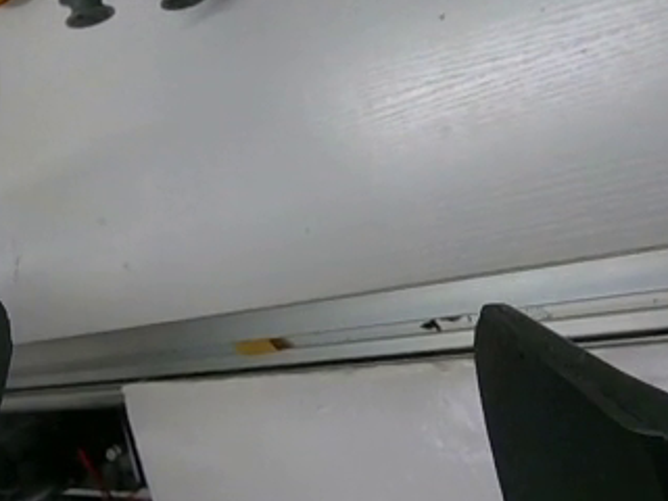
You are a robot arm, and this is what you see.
the spot at column 533, row 195 camera distance: 42.2cm
depth at the spot at column 272, row 109: 50.1cm
farther target (the spot at column 191, row 15, the spot at column 132, row 483): the spot at column 132, row 483
depth order the spot at column 353, row 101 vs the spot at column 90, row 120 - farther: the spot at column 90, row 120
